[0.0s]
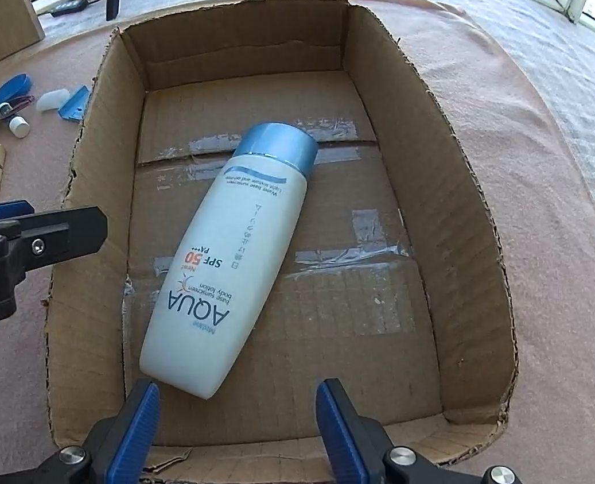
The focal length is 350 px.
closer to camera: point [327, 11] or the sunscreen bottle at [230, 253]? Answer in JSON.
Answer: {"answer": "sunscreen bottle at [230, 253]"}
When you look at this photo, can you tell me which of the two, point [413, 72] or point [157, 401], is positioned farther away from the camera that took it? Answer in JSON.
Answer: {"answer": "point [413, 72]"}
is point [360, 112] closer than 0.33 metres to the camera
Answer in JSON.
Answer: {"answer": true}
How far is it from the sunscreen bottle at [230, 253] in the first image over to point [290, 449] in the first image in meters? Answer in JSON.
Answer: {"answer_m": 0.09}
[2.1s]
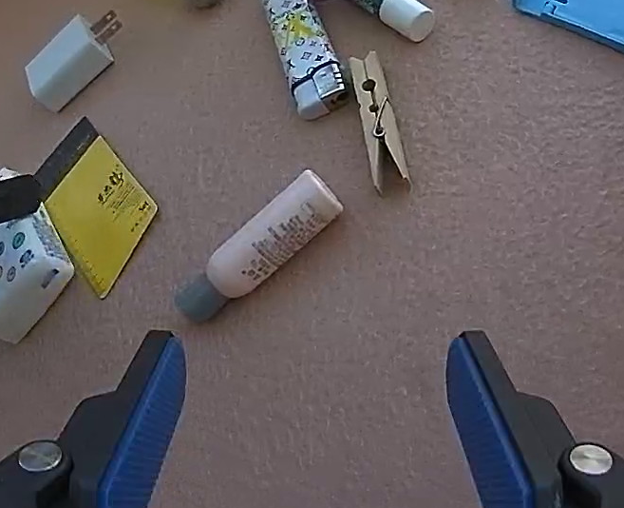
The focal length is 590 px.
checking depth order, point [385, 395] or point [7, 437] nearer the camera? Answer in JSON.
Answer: {"answer": "point [385, 395]"}
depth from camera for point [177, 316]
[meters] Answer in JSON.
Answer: {"answer_m": 0.24}
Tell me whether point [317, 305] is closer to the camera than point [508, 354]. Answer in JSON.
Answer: {"answer": false}
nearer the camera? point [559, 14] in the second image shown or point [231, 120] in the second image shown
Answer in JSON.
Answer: {"answer": "point [559, 14] in the second image shown"}
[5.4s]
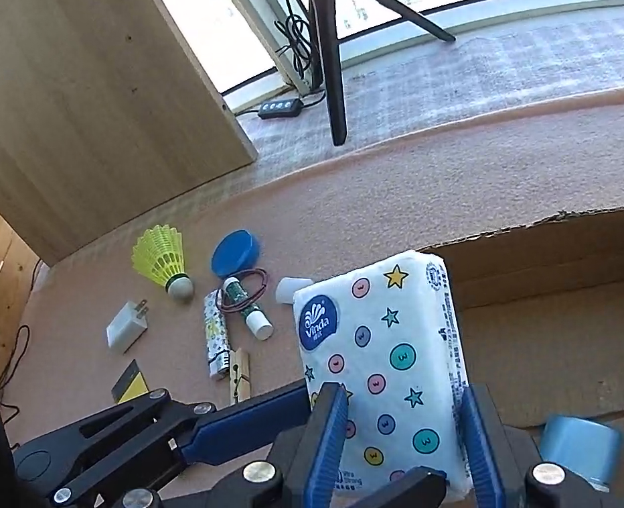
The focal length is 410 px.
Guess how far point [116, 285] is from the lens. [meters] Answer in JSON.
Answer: {"answer_m": 0.51}
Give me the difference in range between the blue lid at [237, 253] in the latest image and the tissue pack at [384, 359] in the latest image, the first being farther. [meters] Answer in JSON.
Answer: {"answer_m": 0.26}
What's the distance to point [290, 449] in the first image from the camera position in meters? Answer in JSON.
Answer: {"answer_m": 0.14}
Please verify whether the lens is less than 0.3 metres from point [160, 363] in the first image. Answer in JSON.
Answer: {"answer": true}
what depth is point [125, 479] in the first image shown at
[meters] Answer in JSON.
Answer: {"answer_m": 0.06}
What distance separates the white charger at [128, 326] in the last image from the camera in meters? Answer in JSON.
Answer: {"answer_m": 0.41}
